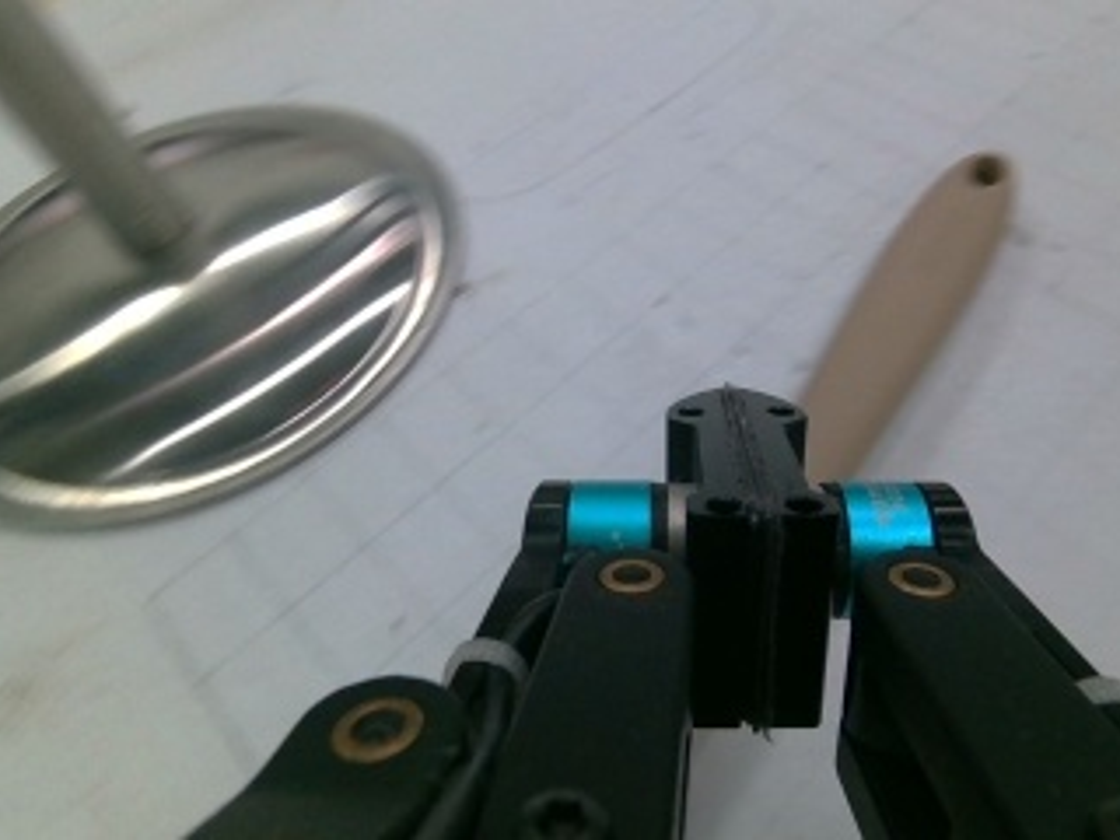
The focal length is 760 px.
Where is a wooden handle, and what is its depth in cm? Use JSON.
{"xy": [936, 257], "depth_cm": 18.5}
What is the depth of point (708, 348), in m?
0.185
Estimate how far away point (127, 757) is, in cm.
14.1
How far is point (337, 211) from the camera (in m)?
0.212
